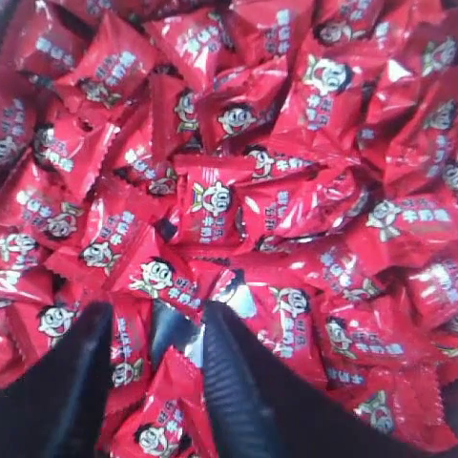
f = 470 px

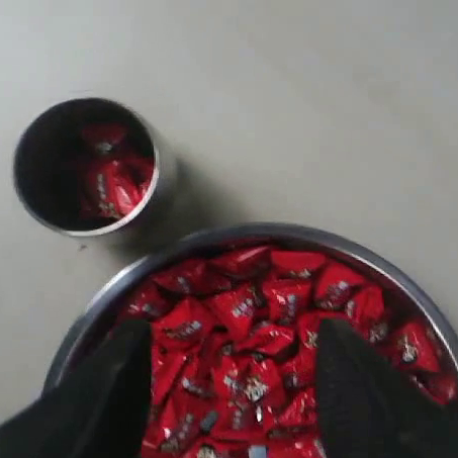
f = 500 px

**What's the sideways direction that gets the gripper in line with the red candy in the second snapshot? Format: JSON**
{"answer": "right"}

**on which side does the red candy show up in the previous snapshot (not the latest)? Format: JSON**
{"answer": "left"}

